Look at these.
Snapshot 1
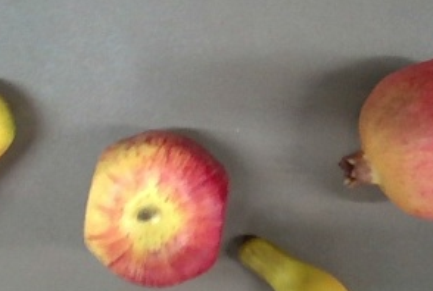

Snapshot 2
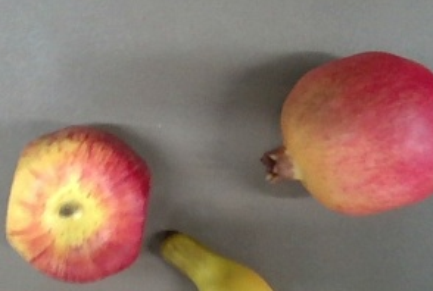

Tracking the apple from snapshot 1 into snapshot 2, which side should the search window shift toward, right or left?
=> left
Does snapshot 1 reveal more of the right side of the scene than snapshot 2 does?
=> no
